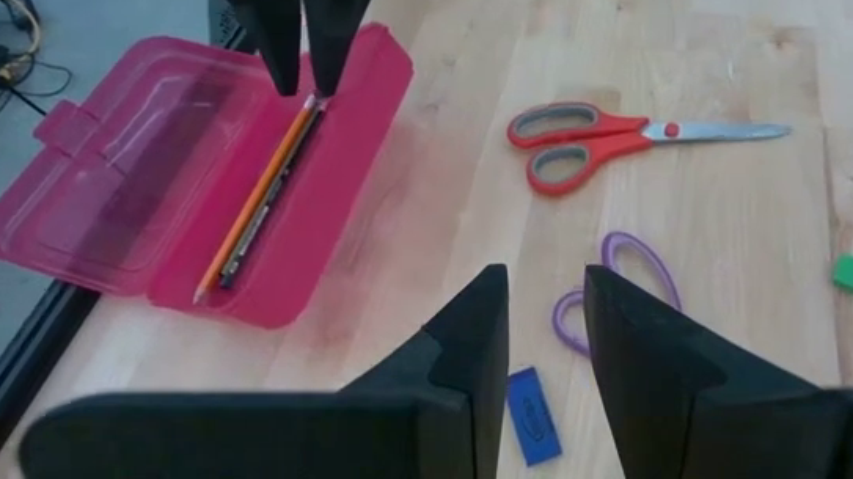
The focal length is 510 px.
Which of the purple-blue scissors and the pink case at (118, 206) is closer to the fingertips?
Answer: The closer one is the purple-blue scissors.
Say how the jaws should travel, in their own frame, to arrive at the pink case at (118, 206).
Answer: It's 30.8 centimetres to the left, 8.2 centimetres down and 26.7 centimetres forward in the gripper's frame.
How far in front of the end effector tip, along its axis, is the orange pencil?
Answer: 30.2 centimetres.
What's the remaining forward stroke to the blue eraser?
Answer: About 13.1 centimetres, forward only.
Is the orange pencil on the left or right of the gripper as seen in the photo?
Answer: Hmm, left.
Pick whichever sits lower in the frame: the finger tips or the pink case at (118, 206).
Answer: The finger tips are lower in the frame.
